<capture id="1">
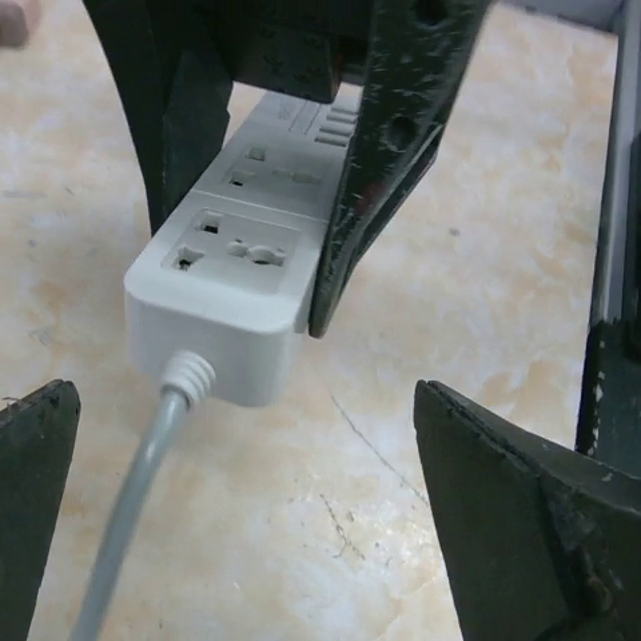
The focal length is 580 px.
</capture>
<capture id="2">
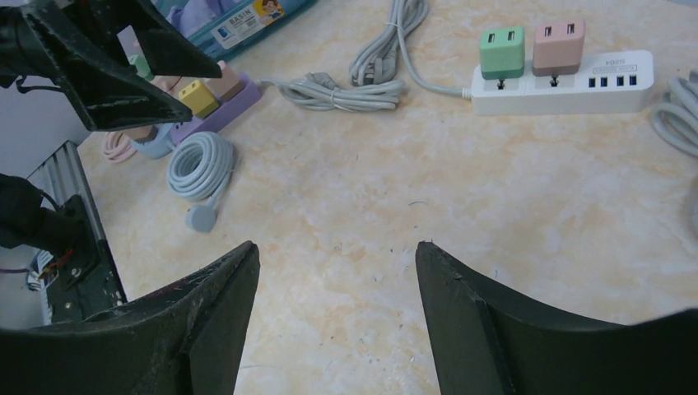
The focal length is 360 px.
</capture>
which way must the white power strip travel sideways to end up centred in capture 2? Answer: left
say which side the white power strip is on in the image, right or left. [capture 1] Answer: left
